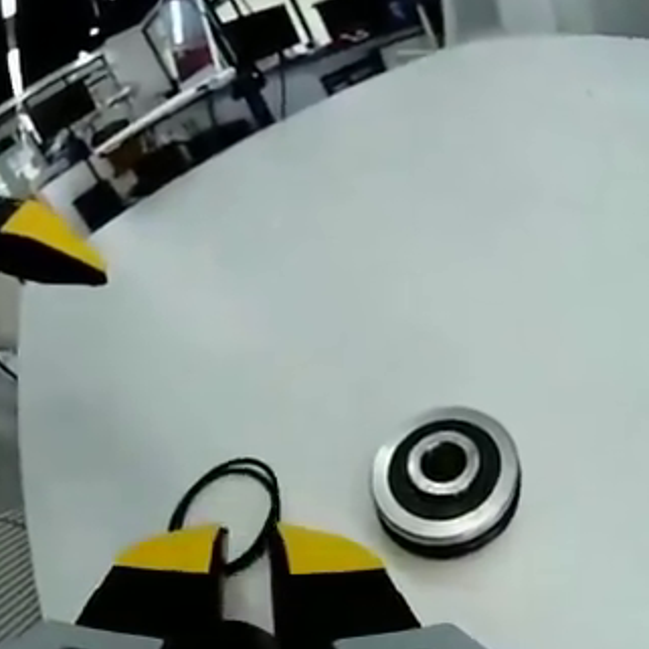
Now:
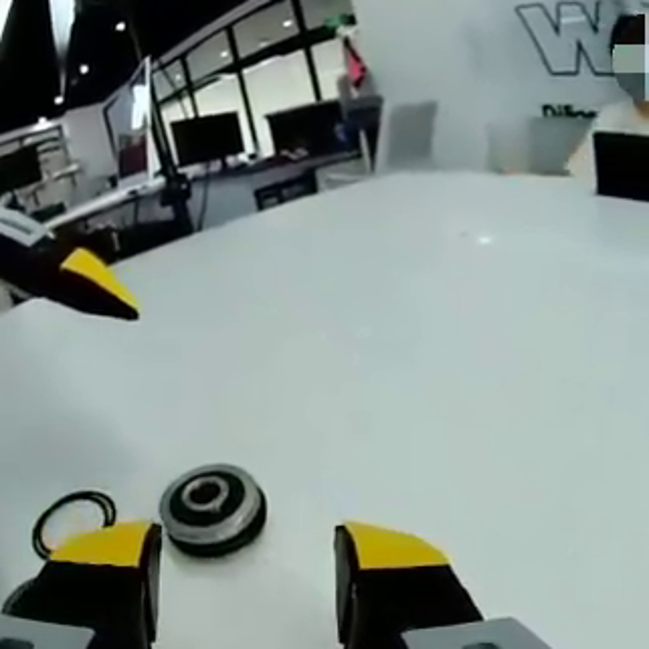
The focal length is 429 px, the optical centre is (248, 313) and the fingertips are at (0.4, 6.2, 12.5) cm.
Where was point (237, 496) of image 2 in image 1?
[492, 466]
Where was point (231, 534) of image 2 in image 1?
[484, 528]
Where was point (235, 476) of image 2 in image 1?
[474, 428]
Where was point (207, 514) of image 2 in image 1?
[450, 502]
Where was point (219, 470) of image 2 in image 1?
[446, 420]
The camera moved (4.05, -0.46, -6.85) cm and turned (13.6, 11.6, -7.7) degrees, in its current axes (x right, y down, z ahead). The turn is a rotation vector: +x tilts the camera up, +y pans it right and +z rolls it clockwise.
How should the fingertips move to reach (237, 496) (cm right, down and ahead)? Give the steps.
In image 1: (492, 466)
Lens distortion: too large to triangulate
Depth by eye: about 15.9 cm
Right of the camera: about -0.4 cm
Down from the camera: about 7.2 cm
Offset = (right, down, depth) - fingertips = (-0.4, 7.2, 15.9) - (0.4, 6.2, 12.5) = (-0.8, 1.0, 3.4) cm
Between the fingers? no
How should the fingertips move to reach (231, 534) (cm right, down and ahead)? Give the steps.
In image 1: (484, 528)
Lens distortion: too large to triangulate
Depth by eye: about 14.7 cm
Right of the camera: about -0.6 cm
Down from the camera: about 8.3 cm
Offset = (right, down, depth) - fingertips = (-0.6, 8.3, 14.7) - (0.4, 6.2, 12.5) = (-1.0, 2.1, 2.2) cm
Between the fingers? no
